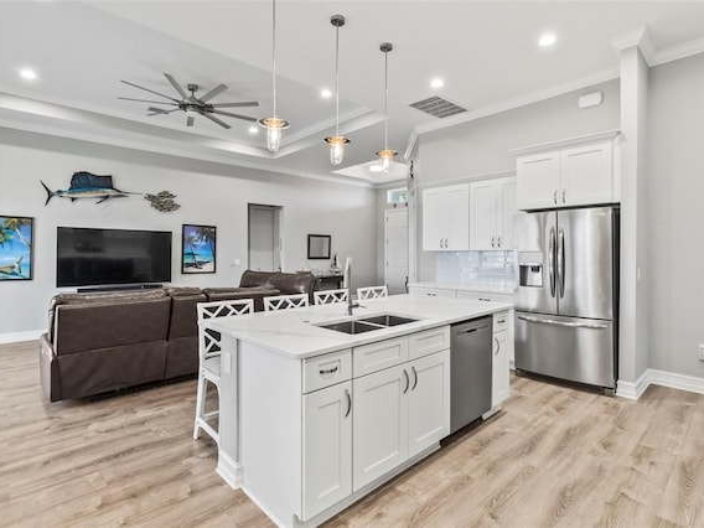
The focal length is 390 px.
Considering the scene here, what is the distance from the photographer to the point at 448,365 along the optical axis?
2.60 m

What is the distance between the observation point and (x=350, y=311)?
2.78 meters

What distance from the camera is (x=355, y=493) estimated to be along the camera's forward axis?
2.06m

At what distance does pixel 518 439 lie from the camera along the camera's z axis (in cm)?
275

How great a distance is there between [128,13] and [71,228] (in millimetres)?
4235

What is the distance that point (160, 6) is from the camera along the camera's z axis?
304 centimetres

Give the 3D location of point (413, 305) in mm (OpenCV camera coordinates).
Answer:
(520, 349, 3260)

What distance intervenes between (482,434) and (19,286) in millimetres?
6601

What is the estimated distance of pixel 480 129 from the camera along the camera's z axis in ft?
16.8

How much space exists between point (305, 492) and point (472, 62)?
13.1 ft

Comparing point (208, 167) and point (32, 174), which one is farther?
point (208, 167)

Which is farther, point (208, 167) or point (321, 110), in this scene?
point (208, 167)

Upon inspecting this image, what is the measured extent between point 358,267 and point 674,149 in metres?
7.27

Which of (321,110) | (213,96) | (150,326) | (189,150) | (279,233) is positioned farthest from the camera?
(279,233)

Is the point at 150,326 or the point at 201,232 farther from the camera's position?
the point at 201,232

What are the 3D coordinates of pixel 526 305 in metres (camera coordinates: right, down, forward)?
(1.84, 0.44, 4.07)

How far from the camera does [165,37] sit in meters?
3.80

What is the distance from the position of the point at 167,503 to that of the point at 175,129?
6.07m

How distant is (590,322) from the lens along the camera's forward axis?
362 centimetres

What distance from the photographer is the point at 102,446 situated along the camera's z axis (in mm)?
2692

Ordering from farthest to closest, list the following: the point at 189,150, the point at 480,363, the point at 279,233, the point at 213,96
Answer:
the point at 279,233 → the point at 189,150 → the point at 213,96 → the point at 480,363

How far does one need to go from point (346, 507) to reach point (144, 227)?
20.6 feet

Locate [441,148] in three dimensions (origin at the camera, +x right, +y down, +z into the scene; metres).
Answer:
(1.29, -1.66, 5.54)
